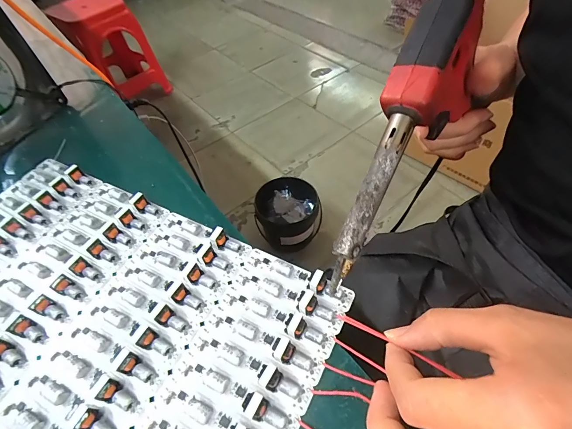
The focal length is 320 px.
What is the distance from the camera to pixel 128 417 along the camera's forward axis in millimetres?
169

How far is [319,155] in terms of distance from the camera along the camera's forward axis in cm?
134.3

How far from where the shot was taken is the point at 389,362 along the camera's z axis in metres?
0.156

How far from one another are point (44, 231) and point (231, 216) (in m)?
0.958

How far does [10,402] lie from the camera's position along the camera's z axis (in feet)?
0.582

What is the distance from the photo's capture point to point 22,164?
1.028 ft

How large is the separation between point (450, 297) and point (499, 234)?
6.9 centimetres

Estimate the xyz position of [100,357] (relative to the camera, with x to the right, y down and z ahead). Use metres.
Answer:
(-0.109, 0.084, 0.188)

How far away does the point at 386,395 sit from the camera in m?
0.155

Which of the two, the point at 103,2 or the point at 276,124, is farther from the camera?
the point at 103,2

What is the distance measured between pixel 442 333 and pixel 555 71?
0.583 ft

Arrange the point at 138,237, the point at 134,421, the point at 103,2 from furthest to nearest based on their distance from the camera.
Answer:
the point at 103,2, the point at 138,237, the point at 134,421

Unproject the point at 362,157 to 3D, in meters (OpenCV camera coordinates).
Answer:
(0.307, -0.229, 1.283)

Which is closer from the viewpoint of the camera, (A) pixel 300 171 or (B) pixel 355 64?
(A) pixel 300 171

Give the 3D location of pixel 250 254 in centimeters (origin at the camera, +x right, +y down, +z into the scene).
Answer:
(-2.4, 2.8, 22.2)

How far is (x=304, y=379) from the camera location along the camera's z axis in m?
0.173

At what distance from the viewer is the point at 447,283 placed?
299mm

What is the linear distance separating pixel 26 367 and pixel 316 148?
4.174 feet

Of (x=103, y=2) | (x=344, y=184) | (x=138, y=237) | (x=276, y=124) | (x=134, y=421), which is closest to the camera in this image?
(x=134, y=421)

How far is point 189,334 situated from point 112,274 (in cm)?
7.5

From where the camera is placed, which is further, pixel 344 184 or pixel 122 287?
pixel 344 184

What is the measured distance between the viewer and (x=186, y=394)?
0.173 metres

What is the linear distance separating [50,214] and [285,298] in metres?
0.203
